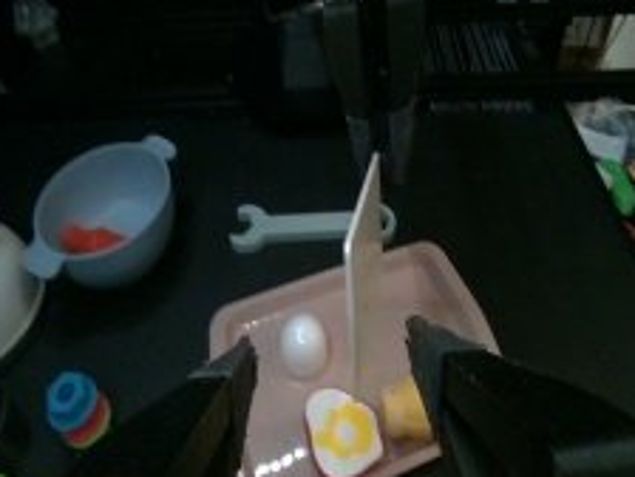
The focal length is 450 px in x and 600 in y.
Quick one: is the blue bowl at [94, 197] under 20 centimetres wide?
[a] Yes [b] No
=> [a] Yes
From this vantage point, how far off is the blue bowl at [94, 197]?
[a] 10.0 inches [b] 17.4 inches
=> [b] 17.4 inches
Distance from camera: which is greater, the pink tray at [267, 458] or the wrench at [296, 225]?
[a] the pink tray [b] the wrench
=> [b] the wrench
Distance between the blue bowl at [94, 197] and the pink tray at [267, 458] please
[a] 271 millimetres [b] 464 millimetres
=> [a] 271 millimetres
